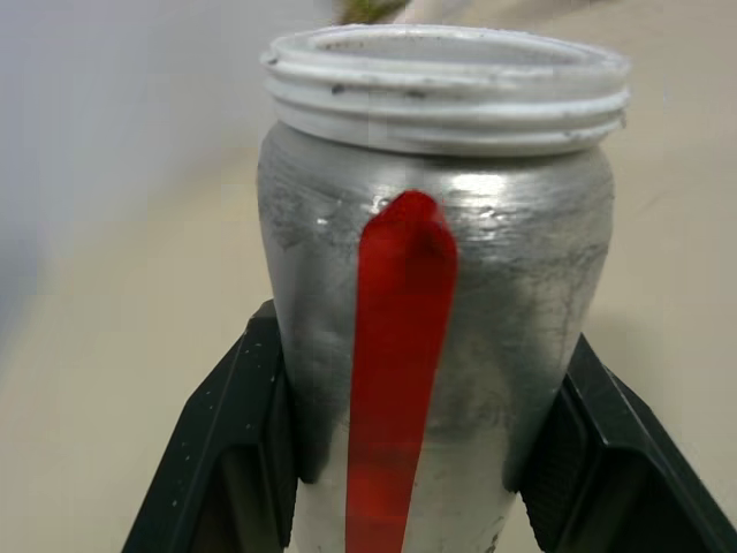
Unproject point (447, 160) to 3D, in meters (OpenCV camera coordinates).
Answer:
(0.009, -0.014, 0.054)

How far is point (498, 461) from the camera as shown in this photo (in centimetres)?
6.6

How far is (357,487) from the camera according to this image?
0.07m

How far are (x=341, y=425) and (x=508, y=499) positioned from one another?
0.114 ft

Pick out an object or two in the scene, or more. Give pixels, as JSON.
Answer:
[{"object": "upright jar", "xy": [434, 288]}]

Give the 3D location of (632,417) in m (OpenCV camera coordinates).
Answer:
(0.036, 0.019, 0.061)

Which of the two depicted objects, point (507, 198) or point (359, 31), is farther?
point (359, 31)

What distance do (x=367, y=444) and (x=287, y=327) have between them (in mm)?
19

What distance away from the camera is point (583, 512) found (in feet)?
0.20

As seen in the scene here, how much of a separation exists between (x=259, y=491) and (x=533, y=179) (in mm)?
54

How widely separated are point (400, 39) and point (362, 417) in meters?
0.06

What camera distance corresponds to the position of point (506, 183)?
0.05 metres

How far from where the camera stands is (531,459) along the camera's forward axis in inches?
2.81

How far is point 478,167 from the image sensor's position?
2.12 inches

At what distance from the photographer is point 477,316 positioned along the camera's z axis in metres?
0.06

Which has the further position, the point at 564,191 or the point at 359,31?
the point at 359,31

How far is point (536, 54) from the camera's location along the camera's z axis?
0.249 feet
